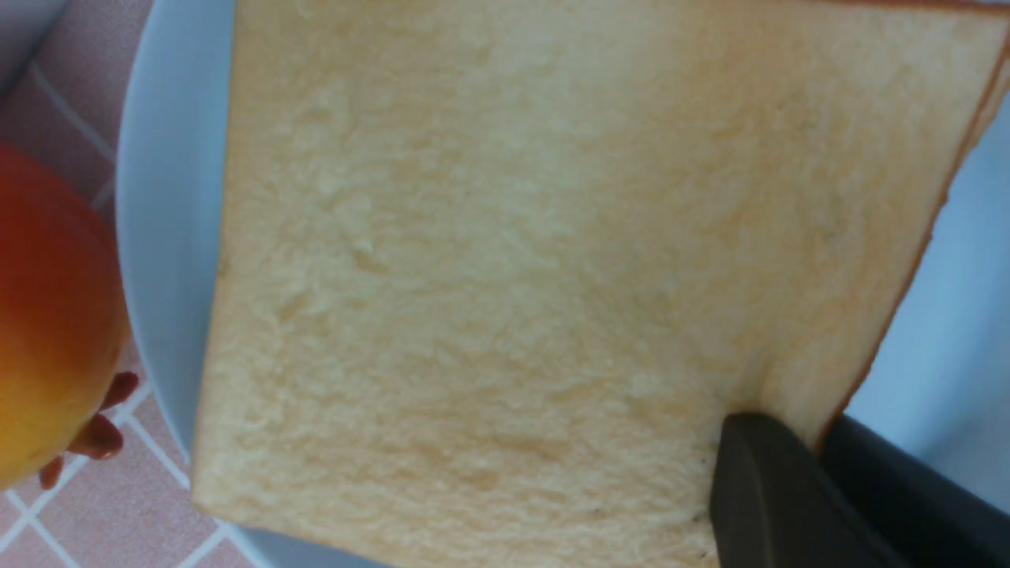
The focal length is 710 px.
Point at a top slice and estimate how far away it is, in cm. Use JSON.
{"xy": [512, 277], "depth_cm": 11.3}
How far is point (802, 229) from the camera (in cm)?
10.4
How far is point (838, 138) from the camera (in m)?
0.100
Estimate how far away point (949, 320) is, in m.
0.146
